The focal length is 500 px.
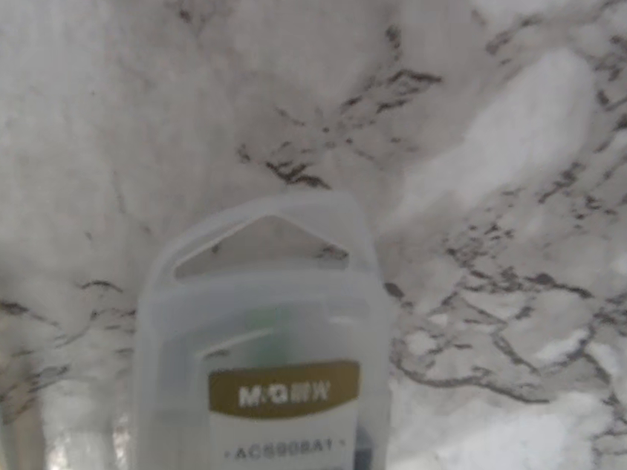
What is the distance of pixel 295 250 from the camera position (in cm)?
9.1

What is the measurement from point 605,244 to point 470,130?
3.8 centimetres

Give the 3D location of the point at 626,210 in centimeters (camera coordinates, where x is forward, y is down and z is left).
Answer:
(10.7, -0.4, -5.9)

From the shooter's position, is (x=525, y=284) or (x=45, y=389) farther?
(x=525, y=284)

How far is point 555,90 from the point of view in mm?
97

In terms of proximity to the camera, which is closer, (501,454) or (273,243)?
(273,243)

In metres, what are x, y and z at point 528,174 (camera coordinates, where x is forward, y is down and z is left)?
(0.100, -0.010, -0.039)

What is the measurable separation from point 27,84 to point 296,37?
0.043 m

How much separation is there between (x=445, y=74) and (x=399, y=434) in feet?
0.219

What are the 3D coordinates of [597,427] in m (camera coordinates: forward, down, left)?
(0.120, 0.041, -0.062)

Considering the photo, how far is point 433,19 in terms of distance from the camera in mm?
88

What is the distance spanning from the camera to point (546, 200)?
10.2 centimetres

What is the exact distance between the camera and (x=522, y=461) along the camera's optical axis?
117mm

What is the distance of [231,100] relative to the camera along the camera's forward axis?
0.082m

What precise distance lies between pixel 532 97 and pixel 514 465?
0.244 feet

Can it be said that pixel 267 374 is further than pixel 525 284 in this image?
No

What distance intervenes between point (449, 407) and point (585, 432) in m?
0.035

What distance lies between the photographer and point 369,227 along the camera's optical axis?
3.70 inches

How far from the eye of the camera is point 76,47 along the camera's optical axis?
0.074m

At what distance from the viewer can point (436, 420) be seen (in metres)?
0.109

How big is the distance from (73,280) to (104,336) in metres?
0.011
